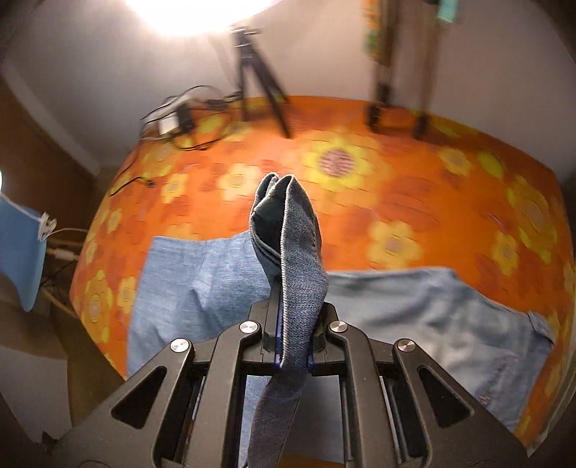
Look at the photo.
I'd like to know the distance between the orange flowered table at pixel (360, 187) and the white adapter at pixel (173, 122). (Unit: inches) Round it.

Roughly 18 inches

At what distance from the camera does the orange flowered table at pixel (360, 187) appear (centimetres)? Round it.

Roughly 31 centimetres

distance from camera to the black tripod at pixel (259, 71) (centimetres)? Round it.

Roughly 29 centimetres

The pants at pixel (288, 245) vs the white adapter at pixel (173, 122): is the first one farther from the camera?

Nope

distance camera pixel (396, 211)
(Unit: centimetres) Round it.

Roughly 28 centimetres

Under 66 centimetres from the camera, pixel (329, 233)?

Yep

